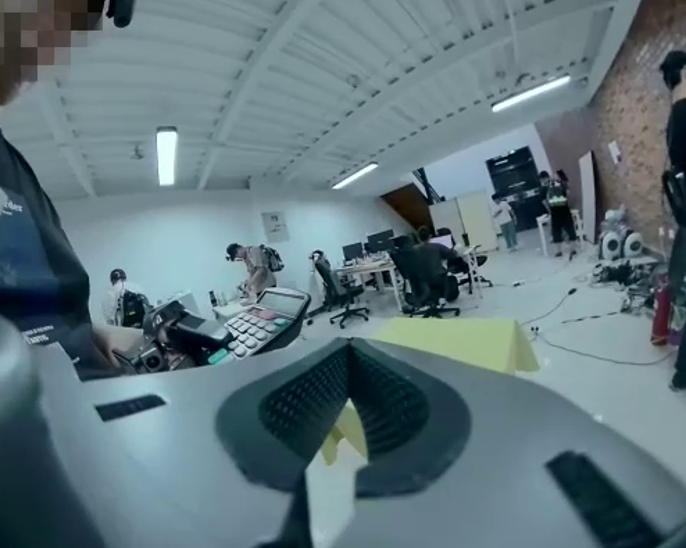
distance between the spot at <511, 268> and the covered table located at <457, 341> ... 4.00 m.
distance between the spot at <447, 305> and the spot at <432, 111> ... 3.23 m.
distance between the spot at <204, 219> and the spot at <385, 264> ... 3.35 m.
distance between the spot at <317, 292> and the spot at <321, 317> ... 0.61 m.
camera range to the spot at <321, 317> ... 4.32 m.
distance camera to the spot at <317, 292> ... 4.67 m.
